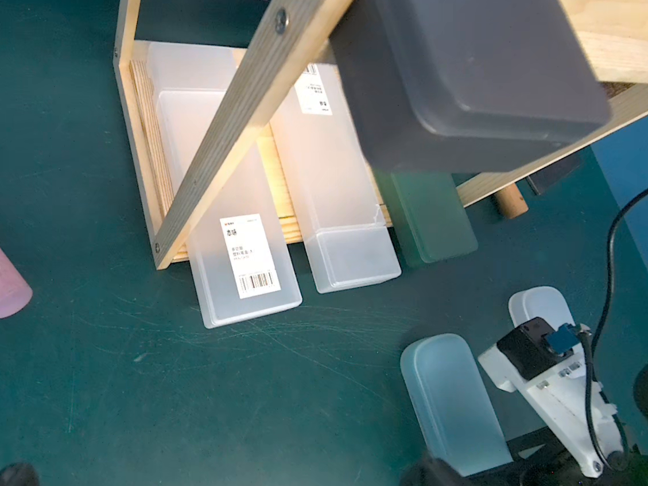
[request] Camera-wise, the spot at pixel <629, 257> or the spot at pixel <90, 389>, which is closer?
[reply] spot at pixel <90, 389>
[request] Distance between the spot at pixel <75, 311> and the spot at pixel <90, 389> please
Measure in mm.
[reply] 49
[request] Between the spot at pixel <629, 257> and the spot at pixel <101, 397>, how far is it, in mm?
[reply] 702
[request] How far is the spot at pixel <437, 269> from where the picture was taken, in mm?
[reply] 432
[request] does the camera sit more than 100 millimetres from the spot at pixel <101, 397>
Return a boolean.
[reply] True
[request] Estimate depth: the spot at pixel <431, 59>. Measure in mm.
[reply] 92
